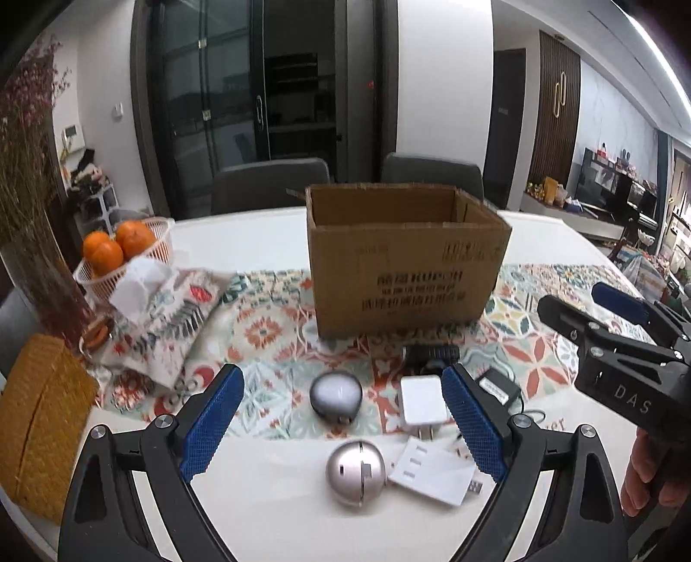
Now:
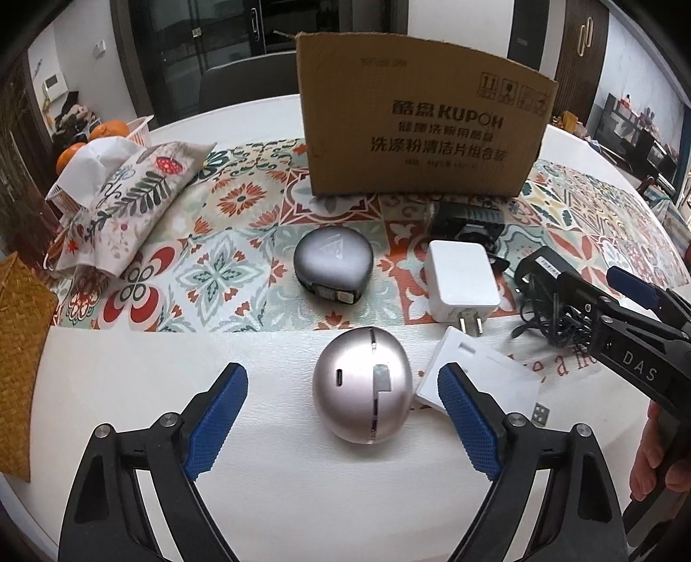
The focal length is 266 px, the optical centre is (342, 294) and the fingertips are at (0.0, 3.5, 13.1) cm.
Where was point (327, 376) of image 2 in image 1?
[334, 469]
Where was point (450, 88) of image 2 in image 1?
[420, 259]
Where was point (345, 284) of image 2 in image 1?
[344, 412]
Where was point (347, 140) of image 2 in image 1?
[345, 304]
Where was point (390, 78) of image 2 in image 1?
[375, 261]
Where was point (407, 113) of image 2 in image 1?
[388, 282]
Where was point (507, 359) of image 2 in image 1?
[451, 454]
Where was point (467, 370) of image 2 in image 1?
[420, 463]
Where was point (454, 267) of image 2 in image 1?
[417, 395]
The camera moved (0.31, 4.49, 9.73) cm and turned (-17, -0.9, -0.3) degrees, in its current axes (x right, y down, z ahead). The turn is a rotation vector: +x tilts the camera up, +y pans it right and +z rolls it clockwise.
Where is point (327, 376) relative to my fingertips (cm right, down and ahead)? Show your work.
In image 1: (334, 469)
Lens distortion: too large to triangulate
Depth by eye ≈ 12.4 cm
Right of the camera = (x - centre x) × depth / focal length = (327 - 342) × 12.4 / 266 = -0.7 cm
Down from the camera = (y - centre y) × depth / focal length = (376 - 294) × 12.4 / 266 = 3.8 cm
Offset = (right, down, depth) - fingertips = (-0.7, 3.8, 12.4) - (0.0, 3.5, 13.1) = (-0.7, 0.3, -0.7) cm
Between the fingers? yes
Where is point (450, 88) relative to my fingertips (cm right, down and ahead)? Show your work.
In image 1: (420, 259)
Lens distortion: too large to triangulate
Depth by eye ≈ 14.2 cm
Right of the camera ≈ 8.0 cm
Down from the camera ≈ -15.3 cm
Offset = (right, down, depth) - fingertips = (8.0, -15.3, 14.2) - (0.0, 3.5, 13.1) = (8.0, -18.8, 1.1) cm
Between the fingers? no
